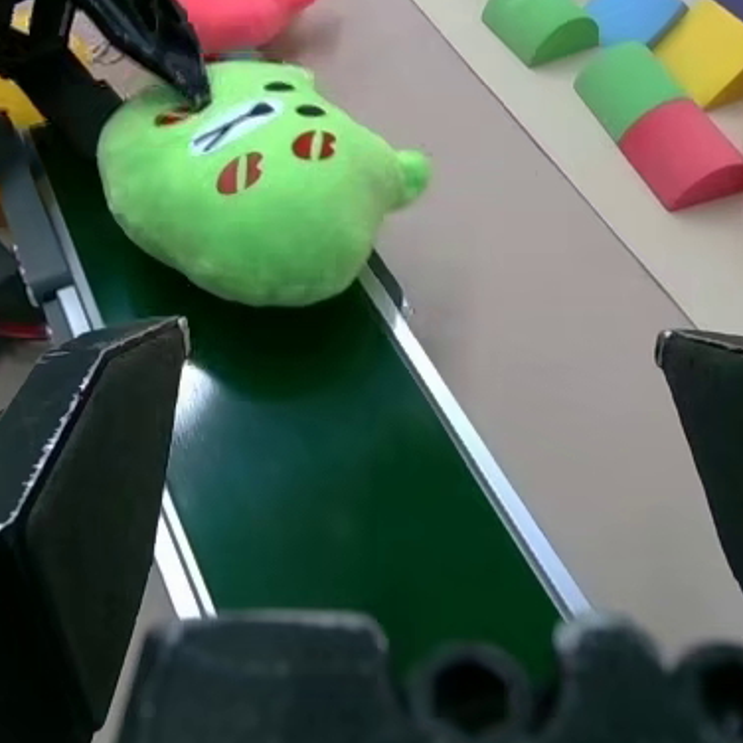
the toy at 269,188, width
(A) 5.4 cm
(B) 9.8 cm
B
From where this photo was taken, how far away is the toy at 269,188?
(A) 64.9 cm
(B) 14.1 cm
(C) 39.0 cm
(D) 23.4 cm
D
